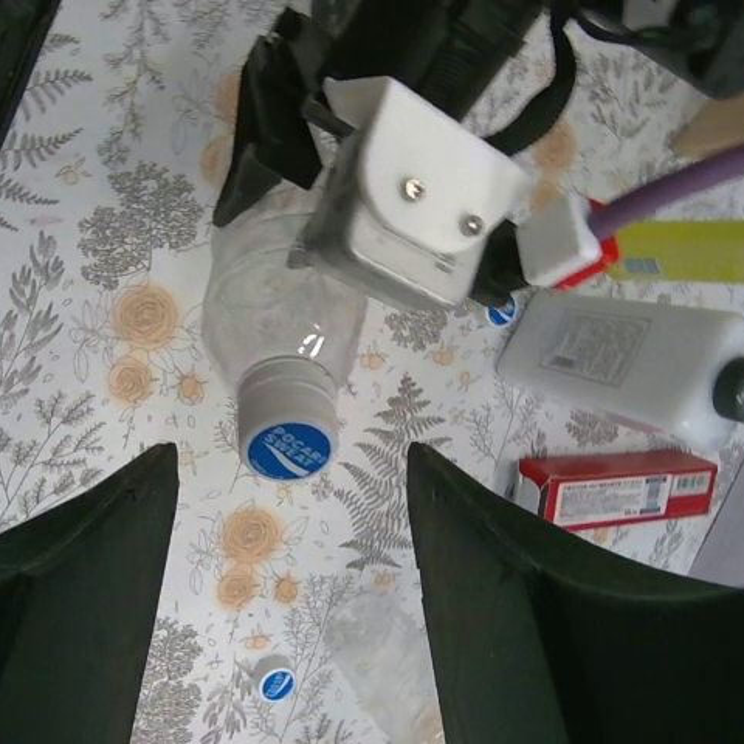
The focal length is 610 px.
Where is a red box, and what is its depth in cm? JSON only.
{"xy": [580, 492], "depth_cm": 48.3}
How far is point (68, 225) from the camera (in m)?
0.354
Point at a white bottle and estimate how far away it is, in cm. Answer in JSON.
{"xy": [687, 372], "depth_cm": 33.5}
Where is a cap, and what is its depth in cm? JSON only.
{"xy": [287, 394], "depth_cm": 16.8}
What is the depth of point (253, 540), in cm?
43.7
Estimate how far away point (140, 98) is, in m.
0.353
